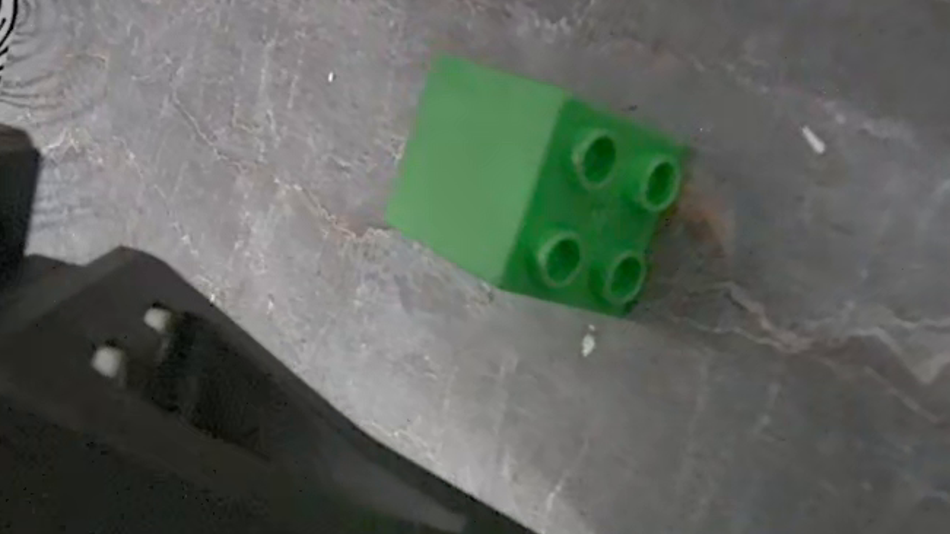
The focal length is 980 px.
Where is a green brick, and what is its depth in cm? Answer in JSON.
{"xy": [536, 188], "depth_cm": 15.9}
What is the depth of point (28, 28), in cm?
53.0
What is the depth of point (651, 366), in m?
0.175
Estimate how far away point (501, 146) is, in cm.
16.6
